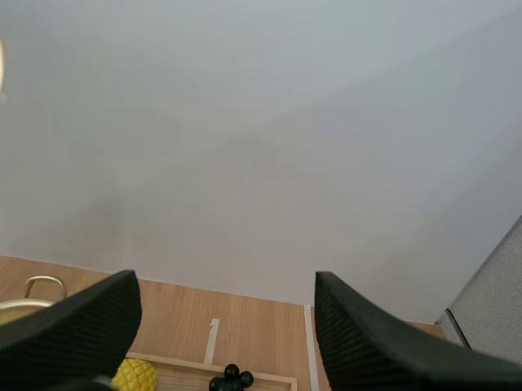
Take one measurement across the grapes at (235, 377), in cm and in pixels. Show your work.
Real size: about 5.3 cm
Edge pixels: (214, 377), (253, 377)
Size in pixels = 253 - 214 = 39 px
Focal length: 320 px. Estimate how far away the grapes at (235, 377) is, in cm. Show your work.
Depth = focal length * real size / size in pixels = 320 * 5.3 / 39 = 43.5 cm
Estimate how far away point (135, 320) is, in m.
0.11
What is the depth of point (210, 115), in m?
0.40
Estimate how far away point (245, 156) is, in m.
0.43
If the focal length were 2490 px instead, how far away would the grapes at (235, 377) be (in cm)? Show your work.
Depth = focal length * real size / size in pixels = 2490 * 5.3 / 39 = 338.4 cm
